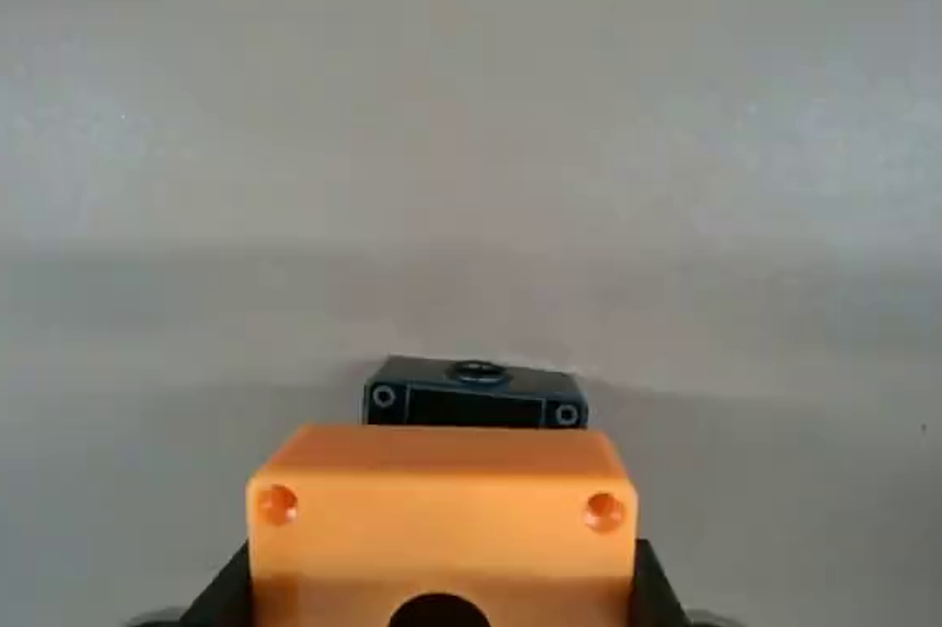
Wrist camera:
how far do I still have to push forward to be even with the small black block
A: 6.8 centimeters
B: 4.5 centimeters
B
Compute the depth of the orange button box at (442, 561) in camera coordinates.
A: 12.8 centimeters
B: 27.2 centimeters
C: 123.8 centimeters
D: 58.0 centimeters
A
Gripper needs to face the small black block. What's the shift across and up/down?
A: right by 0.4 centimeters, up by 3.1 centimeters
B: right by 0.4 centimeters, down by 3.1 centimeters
A
